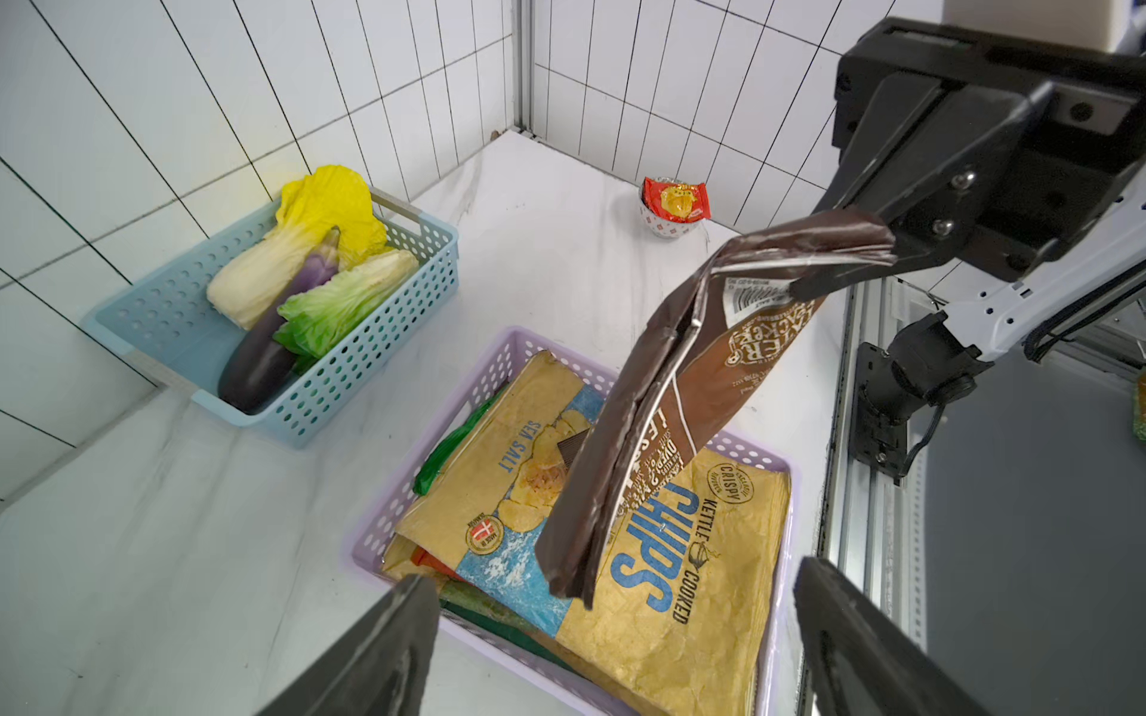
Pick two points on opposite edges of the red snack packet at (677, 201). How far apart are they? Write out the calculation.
Actual size ≈ 10.6 cm
Edge pixels: (643, 198), (708, 205)
Apparent size = √((708 − 643)² + (205 − 198)²) = 65 px
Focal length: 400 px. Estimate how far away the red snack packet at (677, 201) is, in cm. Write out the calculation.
Distance from the camera = focal length × actual size ÷ apparent size = 400 × 10.6 ÷ 65 = 65.2 cm
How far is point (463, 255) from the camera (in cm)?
59.1
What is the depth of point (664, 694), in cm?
27.7
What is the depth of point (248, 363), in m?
0.403
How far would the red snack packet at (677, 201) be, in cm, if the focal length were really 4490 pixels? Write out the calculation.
Distance from the camera = focal length × actual size ÷ apparent size = 4490 × 10.6 ÷ 65 = 732.2 cm
